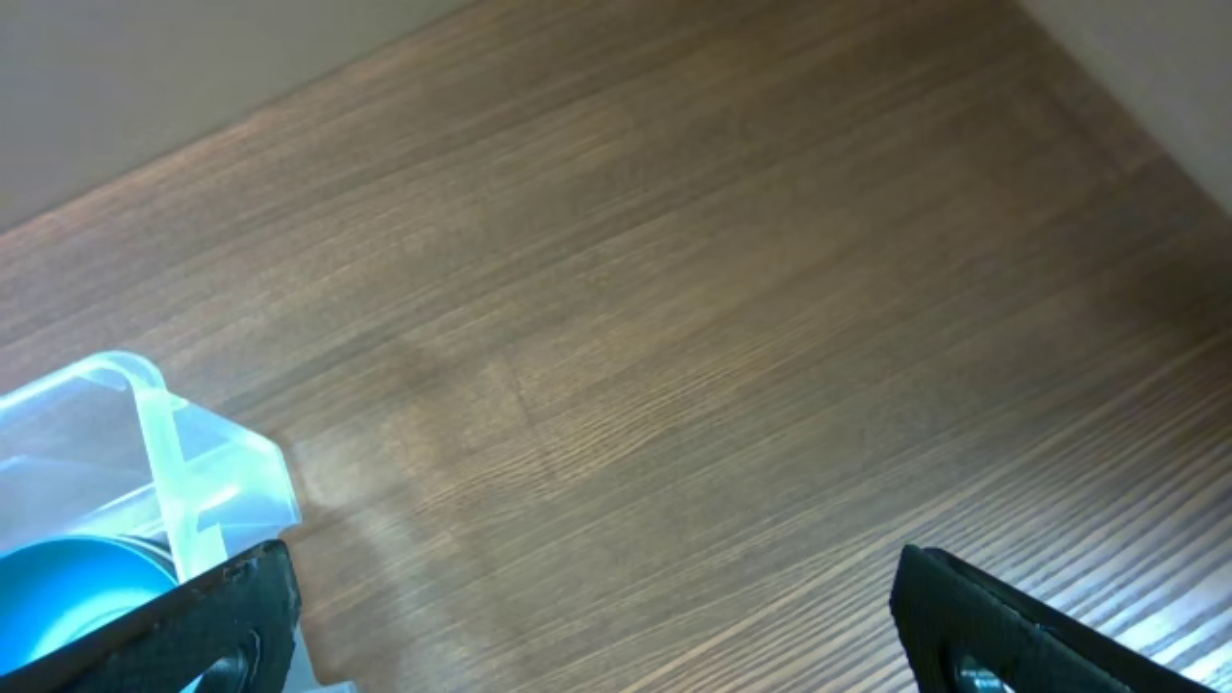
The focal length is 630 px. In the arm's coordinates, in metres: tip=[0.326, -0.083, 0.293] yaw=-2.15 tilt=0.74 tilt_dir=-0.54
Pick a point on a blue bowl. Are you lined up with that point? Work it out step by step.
Blue bowl: at (79, 580)
Going straight down, the gripper lands at: (628, 551)
Error right in the image ~ -0.309 m
Error up in the image ~ -0.019 m
Image right, in the arm's axes = (cos(yaw), sin(yaw)) = (cos(-2.15), sin(-2.15)) = (-0.547, -0.837)
Image up, in the arm's axes = (-sin(yaw), cos(yaw)) = (0.837, -0.547)
Move = error right * image right + error up * image up = -0.309 * (-0.547, -0.837) + (-0.019) * (0.837, -0.547) = (0.153, 0.269) m
Goal = tip + move = (0.326, -0.083) + (0.153, 0.269) = (0.479, 0.186) m
Distance to move = sqrt(0.153**2 + 0.269**2) = 0.309 m
Lined up (within 0.02 m)? 0.309 >= 0.02, so no
